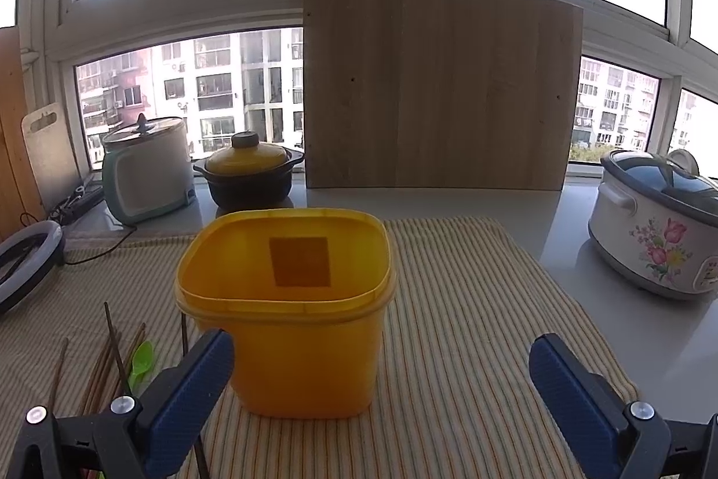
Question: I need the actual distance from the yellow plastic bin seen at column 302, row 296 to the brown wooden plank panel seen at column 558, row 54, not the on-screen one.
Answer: ~663 mm

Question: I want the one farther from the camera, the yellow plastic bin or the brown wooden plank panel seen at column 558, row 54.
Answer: the brown wooden plank panel

